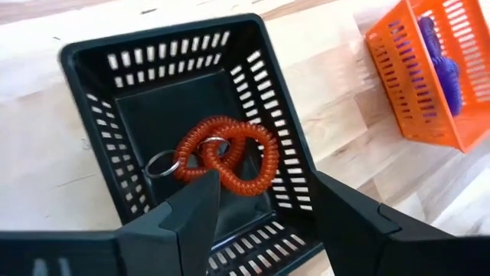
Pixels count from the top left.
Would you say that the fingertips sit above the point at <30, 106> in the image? No.
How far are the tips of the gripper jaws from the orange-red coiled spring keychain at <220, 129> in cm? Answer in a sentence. That's about 8 cm.
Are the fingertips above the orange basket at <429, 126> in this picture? No.
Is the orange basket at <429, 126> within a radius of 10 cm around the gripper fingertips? No
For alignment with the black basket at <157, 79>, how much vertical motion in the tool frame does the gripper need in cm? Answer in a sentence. That's 4 cm up, gripper frame.
